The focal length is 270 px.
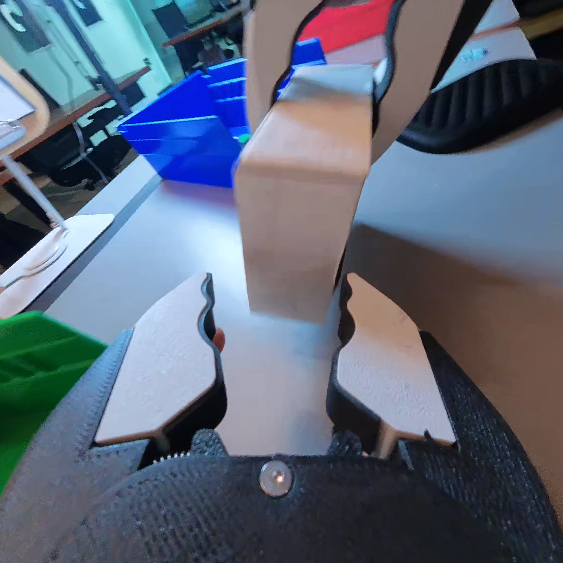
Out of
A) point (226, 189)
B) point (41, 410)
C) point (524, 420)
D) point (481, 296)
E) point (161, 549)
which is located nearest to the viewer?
point (161, 549)

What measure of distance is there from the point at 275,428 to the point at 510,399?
13.6 cm

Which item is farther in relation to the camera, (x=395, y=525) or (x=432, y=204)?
(x=432, y=204)

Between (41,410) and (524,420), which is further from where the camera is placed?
(41,410)

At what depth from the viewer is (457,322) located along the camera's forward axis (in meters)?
0.183

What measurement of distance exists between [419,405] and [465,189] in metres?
0.265

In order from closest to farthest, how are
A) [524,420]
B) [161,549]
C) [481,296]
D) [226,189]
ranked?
[161,549]
[524,420]
[481,296]
[226,189]

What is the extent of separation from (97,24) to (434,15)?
6416 mm

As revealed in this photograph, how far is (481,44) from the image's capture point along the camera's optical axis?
453 mm

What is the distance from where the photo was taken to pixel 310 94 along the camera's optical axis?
0.517 feet

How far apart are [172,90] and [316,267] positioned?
0.553 meters

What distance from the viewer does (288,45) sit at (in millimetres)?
137

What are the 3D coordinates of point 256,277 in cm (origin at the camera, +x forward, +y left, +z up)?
(15.5, 1.5, 0.2)

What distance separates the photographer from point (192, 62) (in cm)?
305.5

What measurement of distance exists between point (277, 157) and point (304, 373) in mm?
143

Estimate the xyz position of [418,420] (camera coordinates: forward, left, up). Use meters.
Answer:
(0.063, -0.032, -0.033)

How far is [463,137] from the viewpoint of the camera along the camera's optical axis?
11.35 inches

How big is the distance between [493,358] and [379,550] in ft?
0.542

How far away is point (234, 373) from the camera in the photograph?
8.19 inches

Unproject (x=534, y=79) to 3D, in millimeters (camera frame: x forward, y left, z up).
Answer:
(305, -271, 216)

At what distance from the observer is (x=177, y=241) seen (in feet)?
1.195

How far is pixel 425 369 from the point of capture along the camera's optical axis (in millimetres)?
76

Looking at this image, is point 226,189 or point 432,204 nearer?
point 432,204
